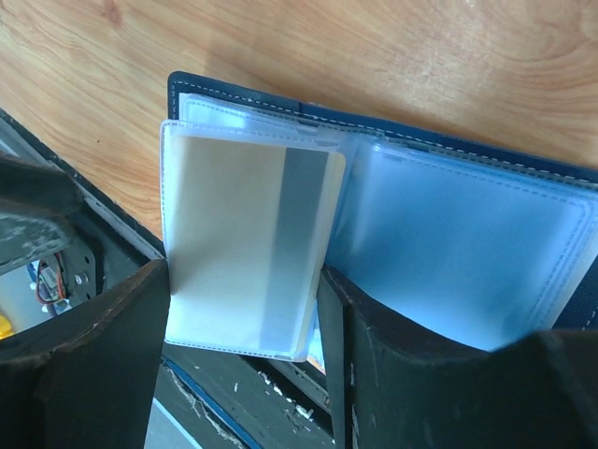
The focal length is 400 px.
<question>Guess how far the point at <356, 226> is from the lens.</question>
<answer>135 mm.</answer>
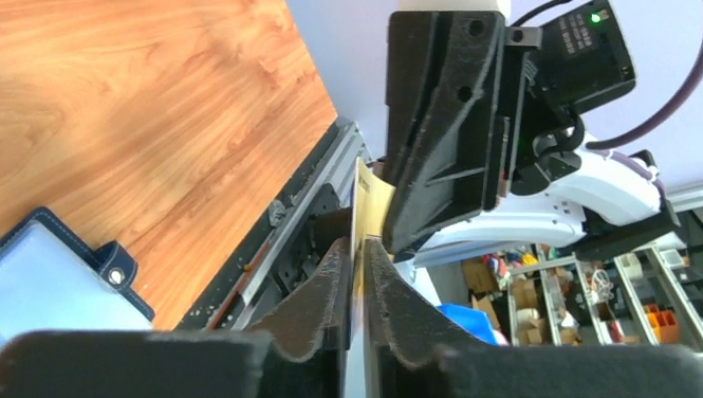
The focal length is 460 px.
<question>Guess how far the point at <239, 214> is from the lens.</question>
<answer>445 mm.</answer>
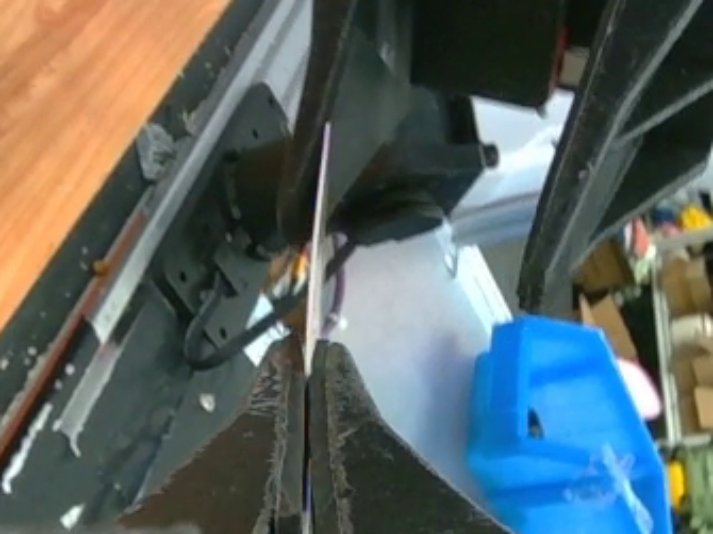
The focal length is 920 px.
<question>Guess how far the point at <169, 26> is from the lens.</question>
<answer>526 mm.</answer>
